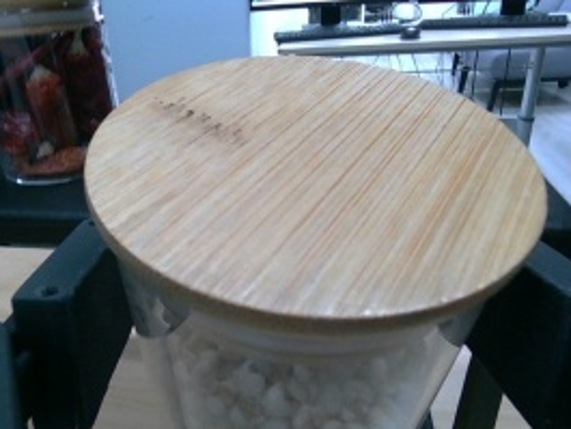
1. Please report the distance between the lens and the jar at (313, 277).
2.1 inches
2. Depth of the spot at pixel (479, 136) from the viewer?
3.1 inches
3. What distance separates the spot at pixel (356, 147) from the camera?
2.9 inches
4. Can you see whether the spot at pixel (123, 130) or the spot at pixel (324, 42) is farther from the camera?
the spot at pixel (324, 42)
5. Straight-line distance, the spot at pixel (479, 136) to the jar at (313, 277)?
1.7 inches
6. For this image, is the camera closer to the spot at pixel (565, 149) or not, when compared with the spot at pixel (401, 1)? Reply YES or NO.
NO
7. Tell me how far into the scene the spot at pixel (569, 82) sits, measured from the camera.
141.6 inches
